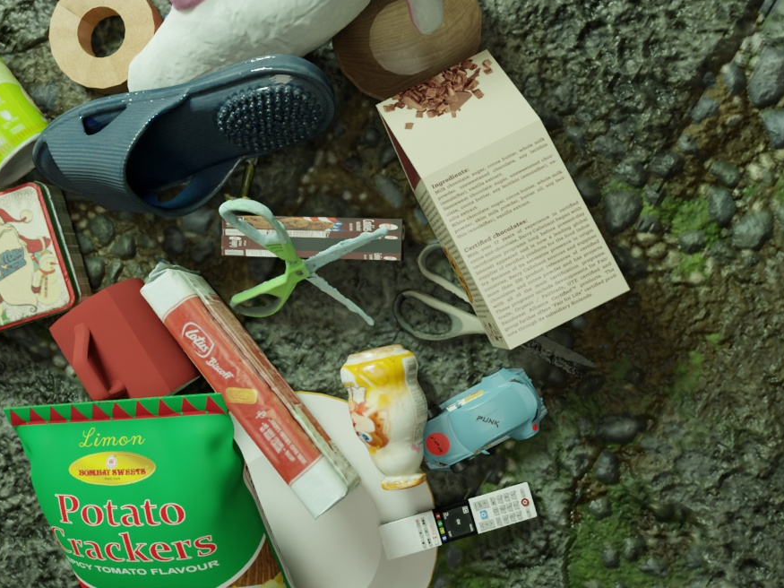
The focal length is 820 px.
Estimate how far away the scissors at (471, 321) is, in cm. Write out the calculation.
Opposite edges: (420, 252), (582, 377)
Real size parallel to the image plane ≈ 16.3 cm
Size in the image = √((582 - 420)² + (377 - 252)²) = 205 px
Depth = focal length · real size / size in the image = 820 · 16.3 / 205 = 65.2 cm
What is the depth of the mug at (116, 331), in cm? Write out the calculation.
Opposite edges: (100, 290), (165, 395)
Real size parallel to the image plane ≈ 9.9 cm
Size in the image = √((165 - 100)² + (395 - 290)²) = 123 px
Depth = focal length · real size / size in the image = 820 · 9.9 / 123 = 66.0 cm
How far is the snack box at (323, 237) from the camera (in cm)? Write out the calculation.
Opposite edges: (221, 234), (403, 240)
Real size parallel to the image plane ≈ 14.7 cm
Size in the image = √((403 - 221)² + (240 - 234)²) = 182 px
Depth = focal length · real size / size in the image = 820 · 14.7 / 182 = 66.2 cm
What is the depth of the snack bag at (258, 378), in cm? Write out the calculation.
Opposite edges: (155, 265), (338, 500)
Real size parallel to the image plane ≈ 23.3 cm
Size in the image = √((338 - 155)² + (500 - 265)²) = 298 px
Depth = focal length · real size / size in the image = 820 · 23.3 / 298 = 64.1 cm
